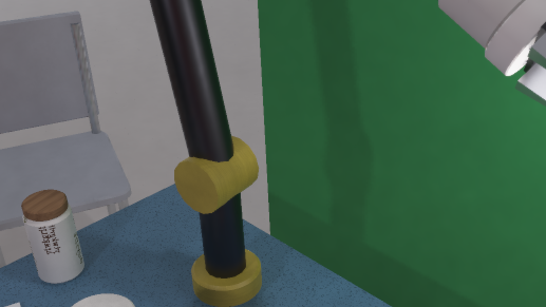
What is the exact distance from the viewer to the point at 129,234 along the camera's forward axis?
1.04m

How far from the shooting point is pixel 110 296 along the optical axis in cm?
72.5

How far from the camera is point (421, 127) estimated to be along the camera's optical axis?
1.00 meters

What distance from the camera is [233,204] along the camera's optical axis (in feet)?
2.77

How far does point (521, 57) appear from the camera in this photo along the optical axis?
53.7 centimetres

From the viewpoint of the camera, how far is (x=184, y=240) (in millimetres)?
1025

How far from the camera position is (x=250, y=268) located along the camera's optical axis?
906 mm

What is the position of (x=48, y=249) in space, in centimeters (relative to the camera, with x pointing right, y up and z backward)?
(-28.9, -12.4, -91.7)

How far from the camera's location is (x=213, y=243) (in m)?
0.86

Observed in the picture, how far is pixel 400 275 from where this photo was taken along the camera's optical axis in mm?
1159
